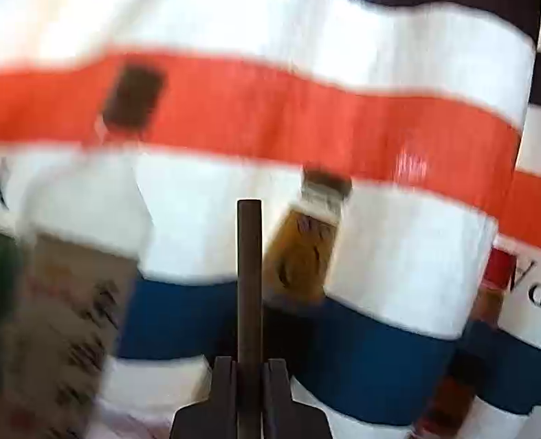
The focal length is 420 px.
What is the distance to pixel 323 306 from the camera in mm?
264

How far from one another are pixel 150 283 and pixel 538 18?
335mm

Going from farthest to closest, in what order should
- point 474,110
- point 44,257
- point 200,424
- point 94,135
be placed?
1. point 474,110
2. point 94,135
3. point 44,257
4. point 200,424

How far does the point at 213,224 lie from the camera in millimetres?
255

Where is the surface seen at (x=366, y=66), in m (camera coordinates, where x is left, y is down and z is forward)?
(-0.065, -0.105, 0.271)

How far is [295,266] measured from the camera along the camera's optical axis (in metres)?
0.249

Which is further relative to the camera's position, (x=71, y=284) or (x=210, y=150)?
(x=210, y=150)

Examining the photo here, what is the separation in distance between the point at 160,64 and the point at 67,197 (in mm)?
96

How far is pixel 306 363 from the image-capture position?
0.855 ft

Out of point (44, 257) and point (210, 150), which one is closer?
point (44, 257)

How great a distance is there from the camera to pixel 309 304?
0.832 feet

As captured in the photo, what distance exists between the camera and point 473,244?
23.4 centimetres

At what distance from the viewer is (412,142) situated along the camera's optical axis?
0.810ft

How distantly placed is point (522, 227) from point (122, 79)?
0.333m

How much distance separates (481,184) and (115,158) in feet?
0.683

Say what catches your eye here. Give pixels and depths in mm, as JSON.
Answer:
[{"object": "dark sauce bottle", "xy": [305, 255], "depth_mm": 251}, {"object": "pale label", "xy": [71, 323], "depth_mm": 189}, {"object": "wooden chopstick", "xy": [247, 283], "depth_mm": 107}, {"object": "striped cloth", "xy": [177, 7], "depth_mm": 231}]

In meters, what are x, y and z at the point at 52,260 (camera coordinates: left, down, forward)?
(0.103, 0.018, 0.180)

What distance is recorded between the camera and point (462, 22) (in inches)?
9.28
